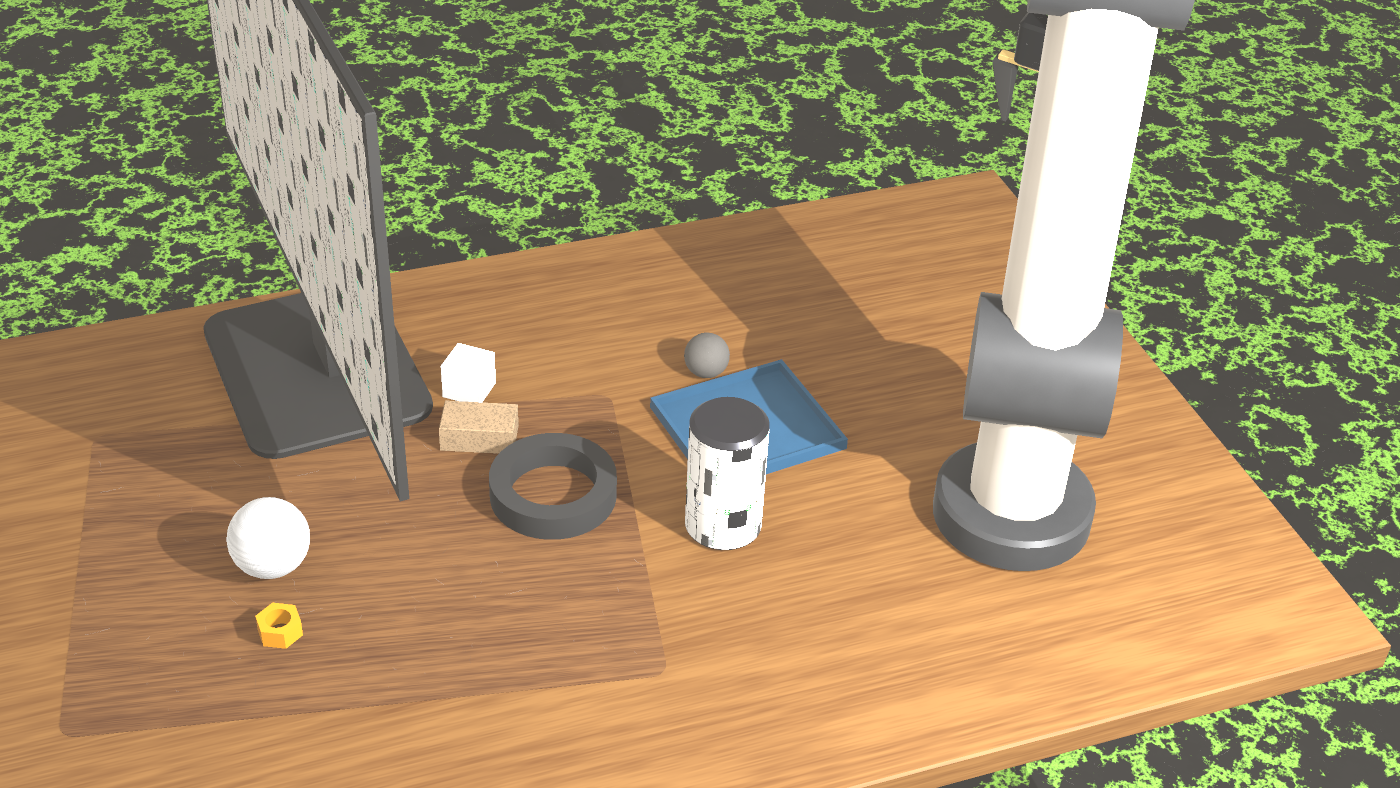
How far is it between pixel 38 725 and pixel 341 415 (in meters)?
0.397

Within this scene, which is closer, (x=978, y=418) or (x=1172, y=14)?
(x=1172, y=14)

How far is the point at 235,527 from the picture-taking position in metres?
1.503

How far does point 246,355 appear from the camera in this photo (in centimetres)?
174.1

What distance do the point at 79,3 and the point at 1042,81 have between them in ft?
9.708

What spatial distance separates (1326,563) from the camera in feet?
8.956

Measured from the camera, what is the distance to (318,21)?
1.349m

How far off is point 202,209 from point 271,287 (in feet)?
0.901

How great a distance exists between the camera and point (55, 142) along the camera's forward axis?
11.330 ft

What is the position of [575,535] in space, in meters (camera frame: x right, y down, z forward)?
(-0.106, 0.121, 1.588)

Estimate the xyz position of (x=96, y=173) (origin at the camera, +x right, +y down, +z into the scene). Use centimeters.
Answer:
(-109.6, -40.0, 338.1)

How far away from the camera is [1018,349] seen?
1467 millimetres

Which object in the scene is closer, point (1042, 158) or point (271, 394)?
point (1042, 158)

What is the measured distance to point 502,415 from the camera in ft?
5.458

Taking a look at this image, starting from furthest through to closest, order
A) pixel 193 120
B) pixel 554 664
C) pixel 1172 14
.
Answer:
1. pixel 193 120
2. pixel 554 664
3. pixel 1172 14

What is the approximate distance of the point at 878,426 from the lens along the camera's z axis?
1713mm

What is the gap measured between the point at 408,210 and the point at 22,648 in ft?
6.341
